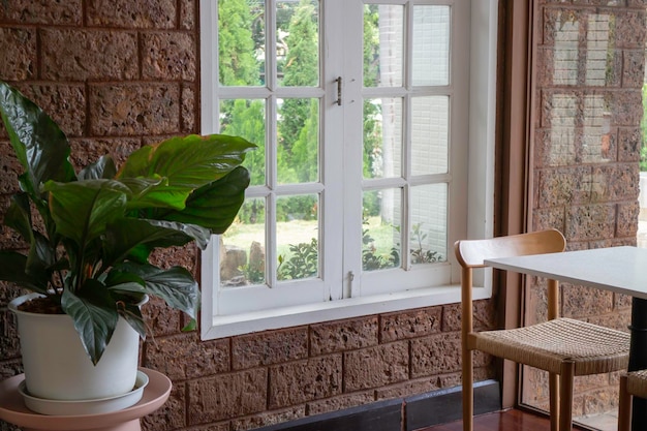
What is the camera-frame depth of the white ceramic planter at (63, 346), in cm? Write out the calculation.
Edge pixels: (19, 345), (140, 345)
True size across the view ≈ 29.5 cm
Size in the image = 140 - 19 = 121 px
Focal length ≈ 990 px
Depth = focal length · true size / size in the image = 990 · 29.5 / 121 = 241.4 cm
